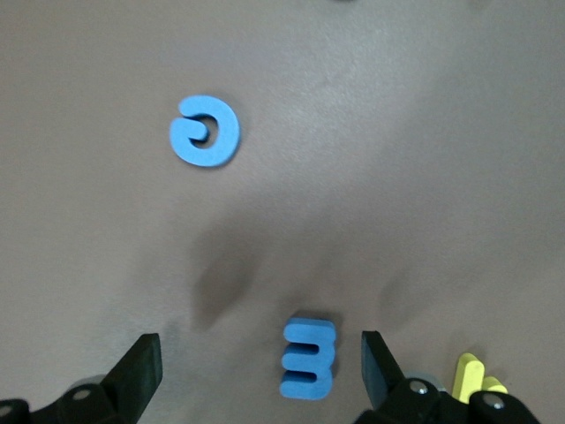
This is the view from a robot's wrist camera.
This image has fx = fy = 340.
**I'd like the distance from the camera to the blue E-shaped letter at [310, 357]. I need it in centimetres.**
about 15.7 cm

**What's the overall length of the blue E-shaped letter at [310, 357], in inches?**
about 1.5 in

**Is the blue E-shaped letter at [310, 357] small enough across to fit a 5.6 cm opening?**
yes

